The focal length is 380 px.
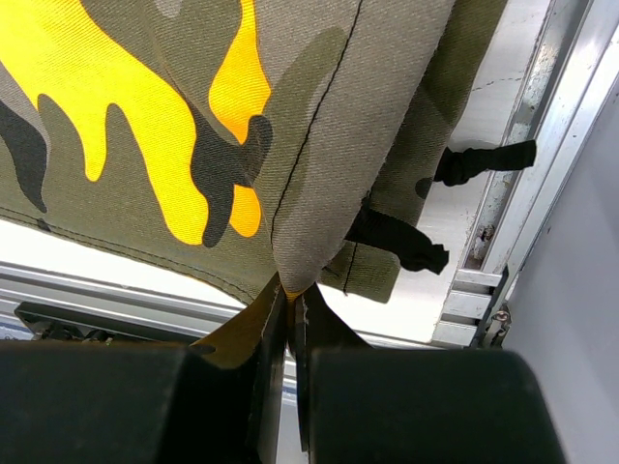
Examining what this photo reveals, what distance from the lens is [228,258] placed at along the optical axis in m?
0.175

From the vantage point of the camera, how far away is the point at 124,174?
163 mm

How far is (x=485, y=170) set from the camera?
5.45 inches

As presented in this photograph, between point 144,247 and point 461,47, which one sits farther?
point 144,247

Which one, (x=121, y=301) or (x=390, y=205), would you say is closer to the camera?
(x=390, y=205)

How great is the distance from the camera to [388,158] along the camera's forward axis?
0.129 meters

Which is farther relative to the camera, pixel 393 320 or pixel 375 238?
pixel 393 320

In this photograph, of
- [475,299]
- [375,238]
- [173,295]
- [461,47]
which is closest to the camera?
[461,47]

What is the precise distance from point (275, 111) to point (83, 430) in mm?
103

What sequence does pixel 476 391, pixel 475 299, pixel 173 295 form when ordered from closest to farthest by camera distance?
pixel 476 391 → pixel 475 299 → pixel 173 295

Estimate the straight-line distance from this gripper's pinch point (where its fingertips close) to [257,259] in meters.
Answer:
0.027

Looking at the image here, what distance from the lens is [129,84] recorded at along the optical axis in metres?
0.138

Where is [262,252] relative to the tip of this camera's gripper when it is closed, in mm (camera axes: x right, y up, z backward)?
(-14, 10, -17)

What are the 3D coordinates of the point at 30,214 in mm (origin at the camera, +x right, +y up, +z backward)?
(-144, 12, -193)

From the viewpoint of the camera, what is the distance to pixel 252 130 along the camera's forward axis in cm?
12.5

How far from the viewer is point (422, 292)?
7.62 inches

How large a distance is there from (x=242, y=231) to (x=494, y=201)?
0.114 m

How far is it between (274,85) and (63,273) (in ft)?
0.776

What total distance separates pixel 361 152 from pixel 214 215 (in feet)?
0.261

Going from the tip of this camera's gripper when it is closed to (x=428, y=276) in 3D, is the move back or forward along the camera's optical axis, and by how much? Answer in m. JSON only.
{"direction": "forward", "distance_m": 0.034}

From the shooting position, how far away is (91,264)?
0.820 feet

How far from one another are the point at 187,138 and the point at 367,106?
0.076 meters

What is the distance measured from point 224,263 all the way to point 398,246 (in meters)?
0.082

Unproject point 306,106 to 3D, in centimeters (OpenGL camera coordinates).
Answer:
(-0.1, 3.8, -10.9)

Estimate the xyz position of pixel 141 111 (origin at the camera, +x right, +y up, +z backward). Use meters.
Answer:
(-0.064, 0.048, -0.143)

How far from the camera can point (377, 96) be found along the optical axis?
100mm

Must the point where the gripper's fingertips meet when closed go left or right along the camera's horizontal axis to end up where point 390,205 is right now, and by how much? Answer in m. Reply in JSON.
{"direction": "right", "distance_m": 0.036}
